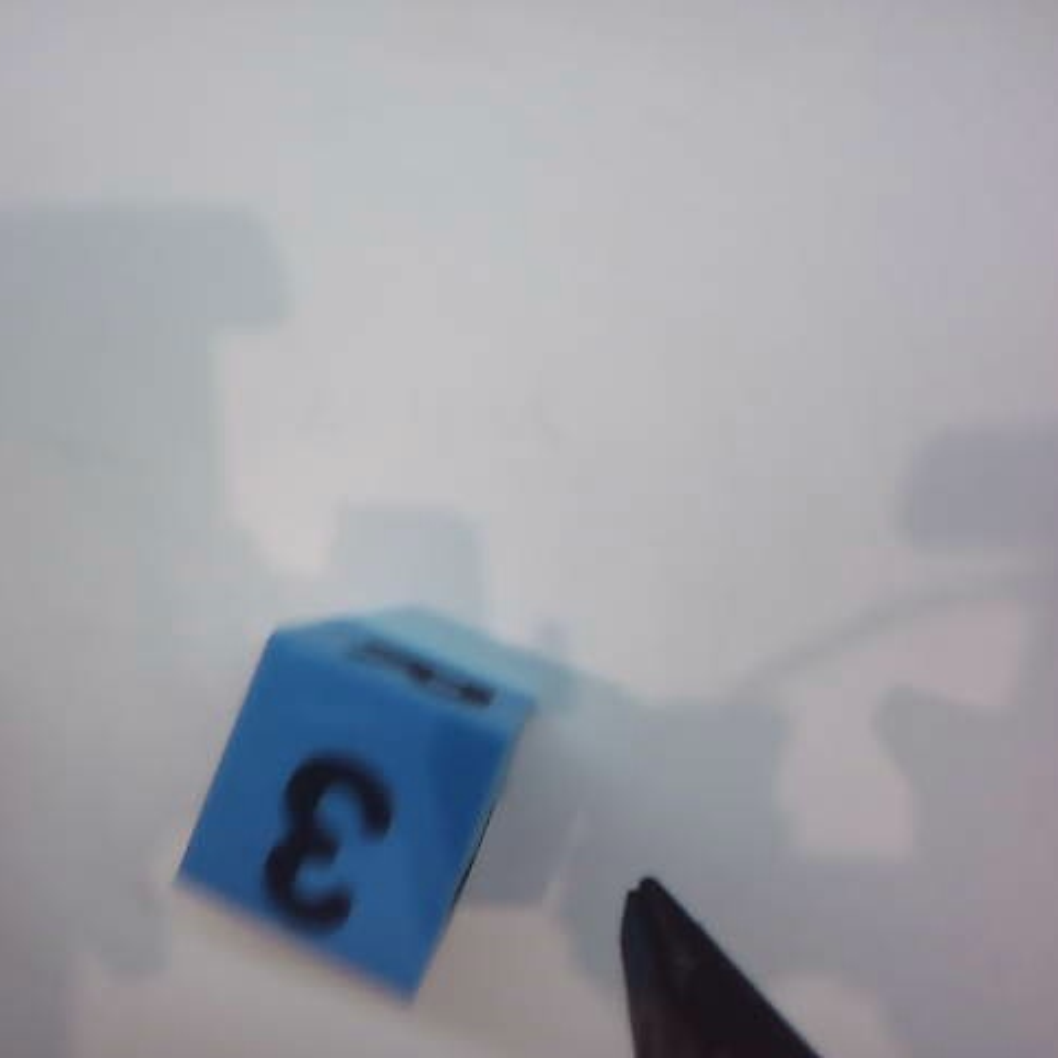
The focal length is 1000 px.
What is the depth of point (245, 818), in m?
0.193
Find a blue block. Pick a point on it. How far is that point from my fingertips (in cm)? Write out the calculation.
Where the fingertips would meet: at (302, 916), depth ≈ 9.6 cm
Blue block: at (366, 759), depth ≈ 18.7 cm
Forward = object depth - fingertip depth = 18.7 - 9.6 = 9.1 cm
Right of the fingertips ≈ 0.3 cm
Down from the fingertips ≈ 0.7 cm
Distance = sqrt(forward^2 + right^2 + down^2) = sqrt(9.1^2 + 0.3^2 + 0.7^2) = 9.1 cm
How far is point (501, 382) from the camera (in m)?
0.240
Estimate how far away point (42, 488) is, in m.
0.266
